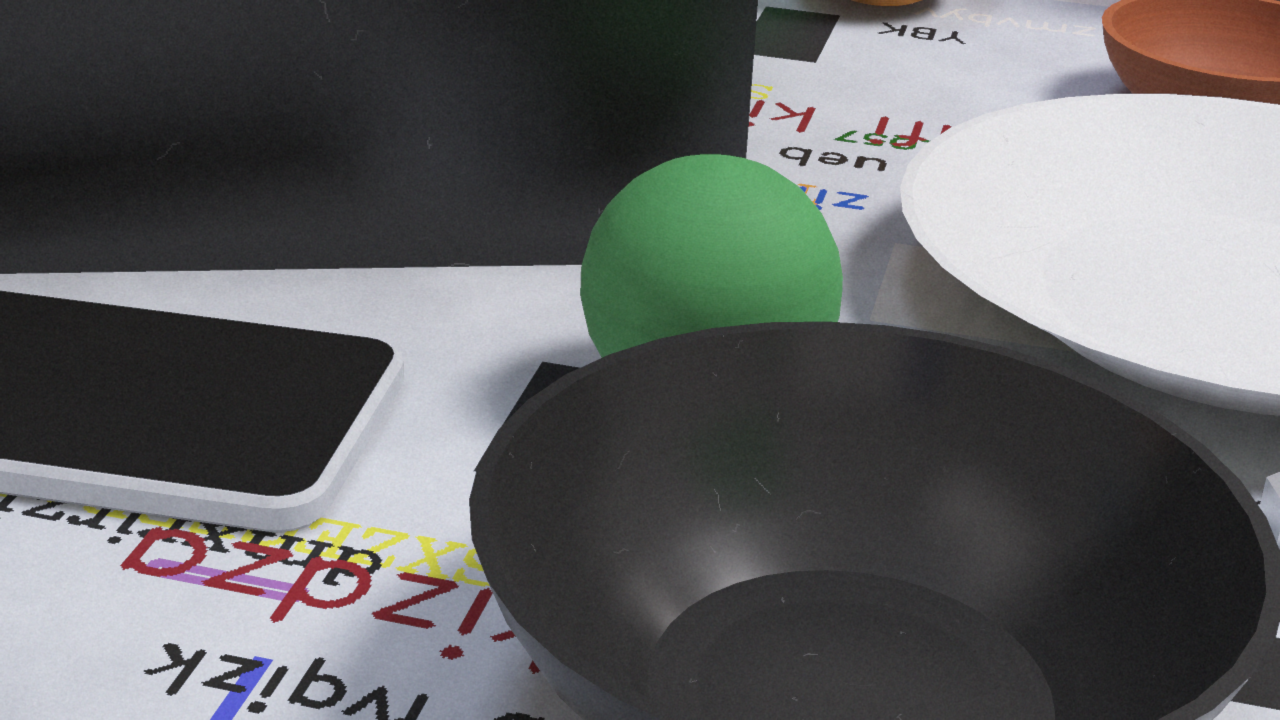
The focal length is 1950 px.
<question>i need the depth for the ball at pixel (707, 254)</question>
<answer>39.5 centimeters</answer>
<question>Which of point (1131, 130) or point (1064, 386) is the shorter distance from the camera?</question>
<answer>point (1064, 386)</answer>
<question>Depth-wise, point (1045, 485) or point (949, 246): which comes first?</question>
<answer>point (1045, 485)</answer>
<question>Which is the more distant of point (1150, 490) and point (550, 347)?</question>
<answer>point (550, 347)</answer>
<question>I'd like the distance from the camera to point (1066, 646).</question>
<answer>34.8 centimeters</answer>
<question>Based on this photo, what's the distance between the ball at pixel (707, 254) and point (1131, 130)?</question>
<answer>19.6 centimeters</answer>
